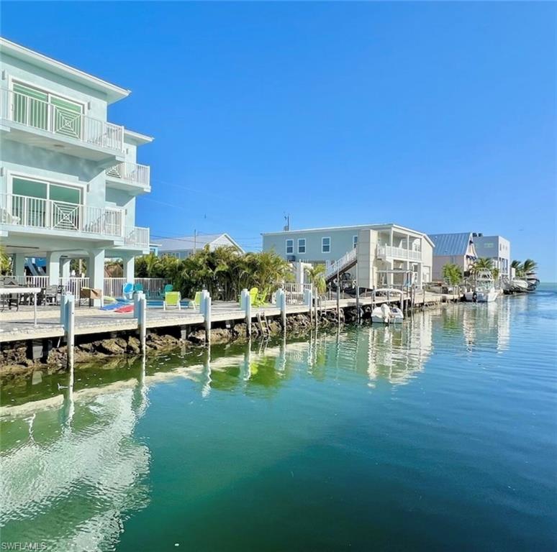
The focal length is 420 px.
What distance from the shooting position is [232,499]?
5.92 meters

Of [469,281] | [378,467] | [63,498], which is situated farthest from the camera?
[469,281]

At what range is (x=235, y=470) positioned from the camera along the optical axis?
678cm

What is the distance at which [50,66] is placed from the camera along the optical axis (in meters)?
17.6

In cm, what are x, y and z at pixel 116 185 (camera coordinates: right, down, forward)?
(-907, -509, 2331)

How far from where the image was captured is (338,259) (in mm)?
42281

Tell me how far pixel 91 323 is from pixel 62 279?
7459 millimetres

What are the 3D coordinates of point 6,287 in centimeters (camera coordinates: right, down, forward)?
(-1024, 45, 1573)

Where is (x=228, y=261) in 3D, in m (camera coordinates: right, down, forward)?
(-3.33, -0.93, 27.80)

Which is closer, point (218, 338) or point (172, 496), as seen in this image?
point (172, 496)

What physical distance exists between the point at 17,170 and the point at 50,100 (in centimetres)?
347

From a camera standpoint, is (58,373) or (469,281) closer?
(58,373)

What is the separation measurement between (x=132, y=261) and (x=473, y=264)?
59.7 metres

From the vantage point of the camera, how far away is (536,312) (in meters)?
40.7

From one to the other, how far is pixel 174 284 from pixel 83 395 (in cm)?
1972

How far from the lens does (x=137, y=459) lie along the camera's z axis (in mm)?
7082

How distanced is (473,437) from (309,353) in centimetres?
991

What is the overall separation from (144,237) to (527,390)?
1972cm

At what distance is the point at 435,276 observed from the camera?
214 ft

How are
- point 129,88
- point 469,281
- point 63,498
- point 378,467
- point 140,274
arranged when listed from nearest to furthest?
point 63,498 → point 378,467 → point 129,88 → point 140,274 → point 469,281

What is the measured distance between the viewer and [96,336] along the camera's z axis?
15070 mm

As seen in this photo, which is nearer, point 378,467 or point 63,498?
point 63,498

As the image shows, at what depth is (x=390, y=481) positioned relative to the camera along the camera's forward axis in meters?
6.44
